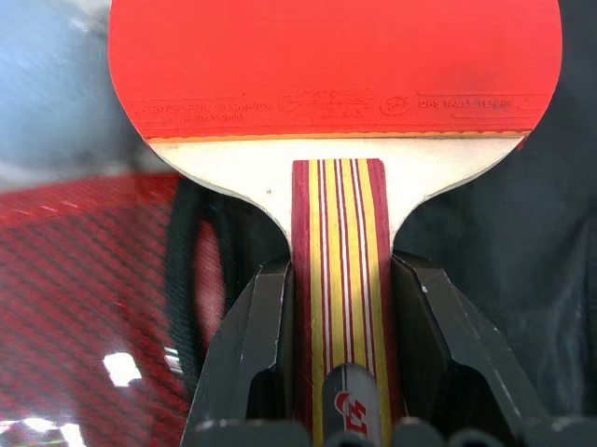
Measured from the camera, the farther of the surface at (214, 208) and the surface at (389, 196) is the surface at (214, 208).
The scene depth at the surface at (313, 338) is three inches.
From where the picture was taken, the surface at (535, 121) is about four inches away.
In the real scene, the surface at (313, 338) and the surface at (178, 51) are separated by three inches, point to point.
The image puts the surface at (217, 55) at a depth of four inches.
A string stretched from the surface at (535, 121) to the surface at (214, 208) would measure four inches.
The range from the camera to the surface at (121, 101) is four inches.
